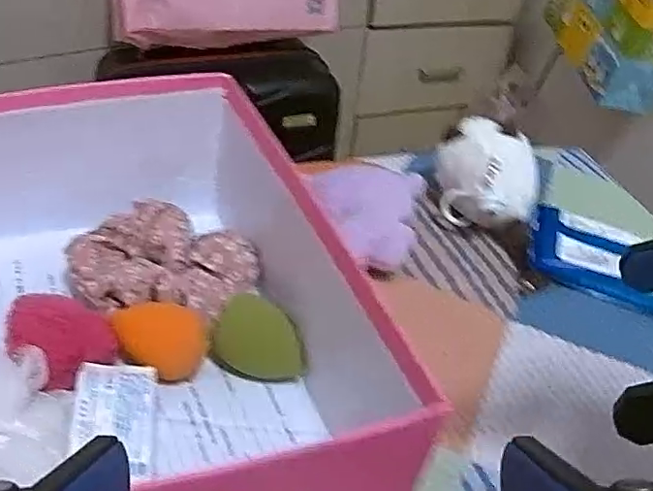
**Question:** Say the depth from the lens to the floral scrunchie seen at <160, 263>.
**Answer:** It's roughly 427 mm from the lens.

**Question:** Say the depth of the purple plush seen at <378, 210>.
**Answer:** It's roughly 487 mm from the lens.

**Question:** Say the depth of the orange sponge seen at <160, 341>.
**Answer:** It's roughly 374 mm from the lens.

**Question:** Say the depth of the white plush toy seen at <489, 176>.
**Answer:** It's roughly 497 mm from the lens.

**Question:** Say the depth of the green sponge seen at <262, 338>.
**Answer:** It's roughly 385 mm from the lens.

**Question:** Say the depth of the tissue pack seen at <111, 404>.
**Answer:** It's roughly 342 mm from the lens.

